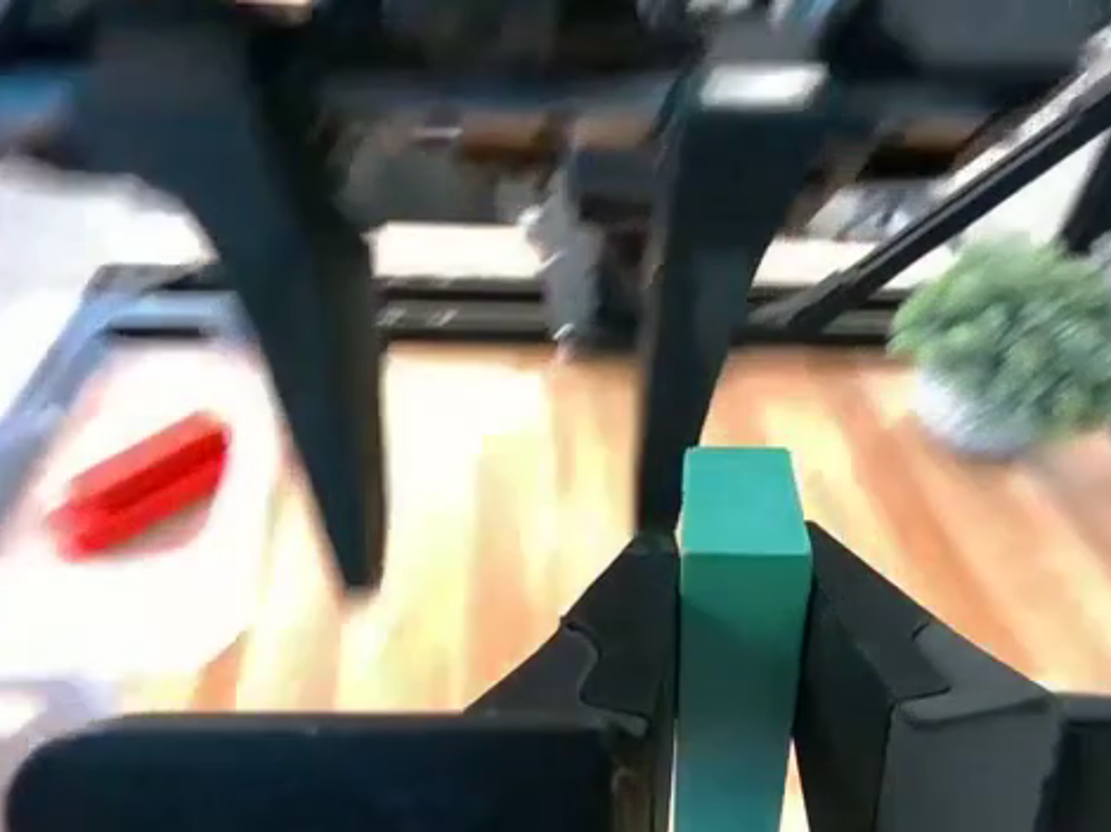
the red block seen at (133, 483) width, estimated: 0.041m.
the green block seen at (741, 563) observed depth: 0.082m.
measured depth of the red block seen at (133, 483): 0.387m.
